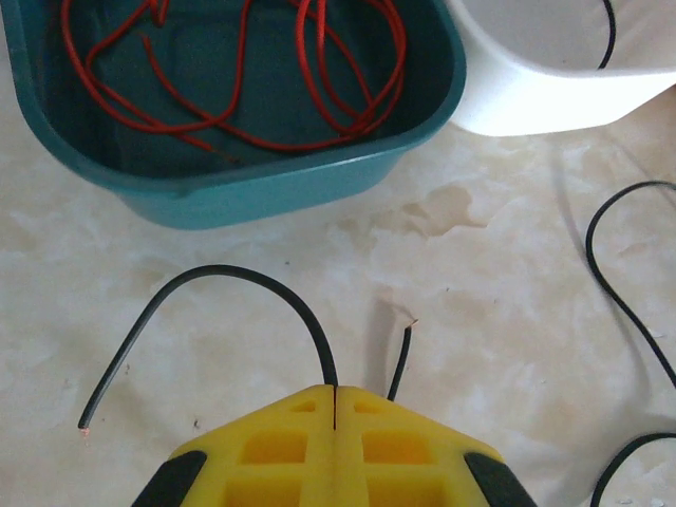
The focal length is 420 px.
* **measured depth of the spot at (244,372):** 18 cm
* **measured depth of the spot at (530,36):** 27 cm
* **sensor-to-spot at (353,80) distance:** 23 cm
